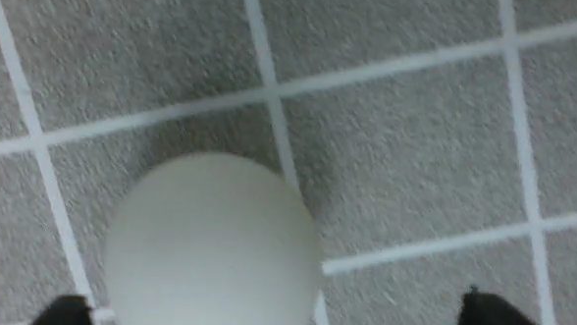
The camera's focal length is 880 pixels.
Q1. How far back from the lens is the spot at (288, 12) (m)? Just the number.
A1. 0.169

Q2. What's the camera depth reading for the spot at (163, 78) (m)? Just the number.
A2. 0.171

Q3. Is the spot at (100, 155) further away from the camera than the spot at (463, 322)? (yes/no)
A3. yes

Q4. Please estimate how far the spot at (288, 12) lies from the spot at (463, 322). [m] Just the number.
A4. 0.078

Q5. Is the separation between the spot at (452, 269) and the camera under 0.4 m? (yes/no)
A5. yes

